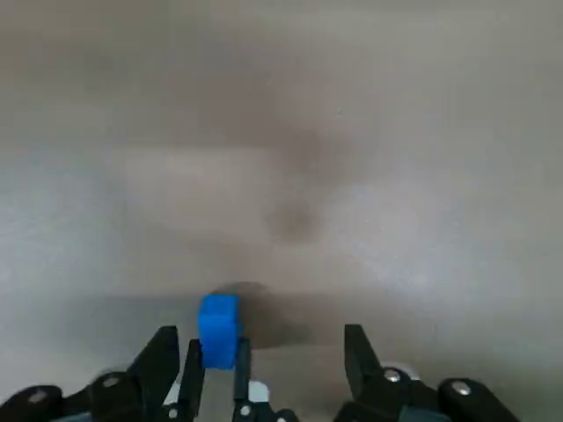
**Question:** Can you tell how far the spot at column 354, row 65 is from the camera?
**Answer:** 15.5 cm

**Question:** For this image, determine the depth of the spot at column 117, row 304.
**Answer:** 20.0 cm

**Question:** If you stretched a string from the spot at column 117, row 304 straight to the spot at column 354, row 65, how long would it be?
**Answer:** 18.4 cm

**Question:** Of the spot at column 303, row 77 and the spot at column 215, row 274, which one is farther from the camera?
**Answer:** the spot at column 215, row 274

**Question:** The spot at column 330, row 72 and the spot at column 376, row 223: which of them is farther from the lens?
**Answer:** the spot at column 376, row 223

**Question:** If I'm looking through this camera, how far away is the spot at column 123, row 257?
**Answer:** 18.9 cm

